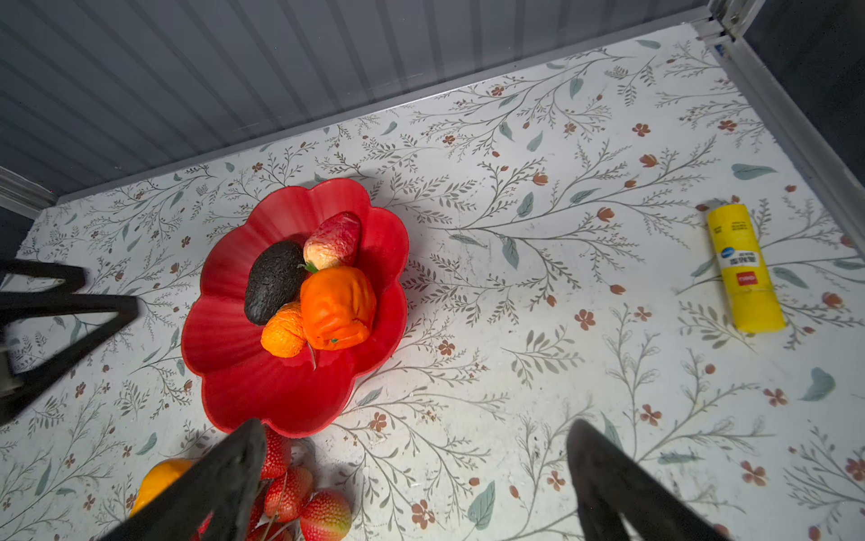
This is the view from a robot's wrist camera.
Relative to the gripper's fingertips, which is farther away, the larger orange fruit at pixel column 338, row 295 or the dark avocado? the dark avocado
Taking the small yellow tube as the reference, is the dark avocado closer or farther from the camera's point of view? farther
State whether the gripper appears to the left or right of the small yellow tube in the photo. left
with the dark avocado as reference, is the red scalloped fruit bowl at pixel column 295, row 397 up or down in the image down
